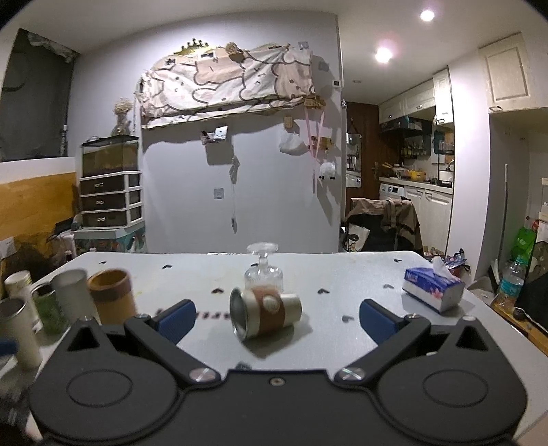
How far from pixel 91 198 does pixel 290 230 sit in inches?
44.36

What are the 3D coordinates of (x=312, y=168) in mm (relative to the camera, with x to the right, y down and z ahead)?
(173, -371, 1309)

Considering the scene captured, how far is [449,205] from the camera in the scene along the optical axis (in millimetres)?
1761

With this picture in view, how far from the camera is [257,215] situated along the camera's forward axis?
137.9 cm

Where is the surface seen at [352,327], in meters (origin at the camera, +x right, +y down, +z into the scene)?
(0.128, 0.155, 0.417)

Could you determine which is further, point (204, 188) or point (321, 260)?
point (204, 188)

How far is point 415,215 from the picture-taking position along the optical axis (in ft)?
4.38

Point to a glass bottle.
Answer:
(264,270)

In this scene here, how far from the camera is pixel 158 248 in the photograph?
1409 mm

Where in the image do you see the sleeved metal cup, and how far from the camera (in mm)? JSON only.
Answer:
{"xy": [265, 313], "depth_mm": 375}

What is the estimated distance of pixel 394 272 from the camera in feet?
2.09

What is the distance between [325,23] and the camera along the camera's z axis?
1080mm

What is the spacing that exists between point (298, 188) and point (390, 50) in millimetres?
1441

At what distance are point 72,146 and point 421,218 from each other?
2.96 m

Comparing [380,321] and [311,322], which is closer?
[380,321]

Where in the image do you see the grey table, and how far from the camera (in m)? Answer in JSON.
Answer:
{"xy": [343, 347], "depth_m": 0.369}

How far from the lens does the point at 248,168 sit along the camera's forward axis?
51.68 inches

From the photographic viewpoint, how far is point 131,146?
1.17m

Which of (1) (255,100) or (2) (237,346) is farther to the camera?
(1) (255,100)

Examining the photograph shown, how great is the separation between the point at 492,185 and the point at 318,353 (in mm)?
1728
